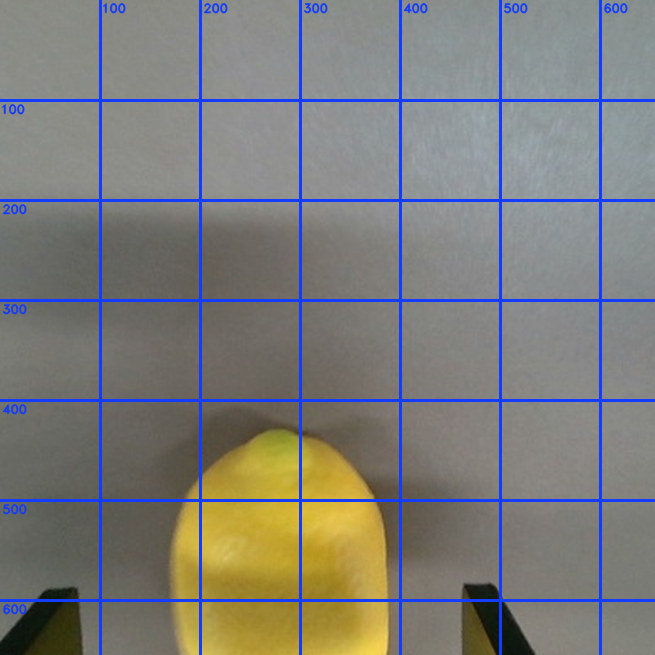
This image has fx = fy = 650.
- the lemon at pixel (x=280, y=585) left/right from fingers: 0.2 centimeters right.
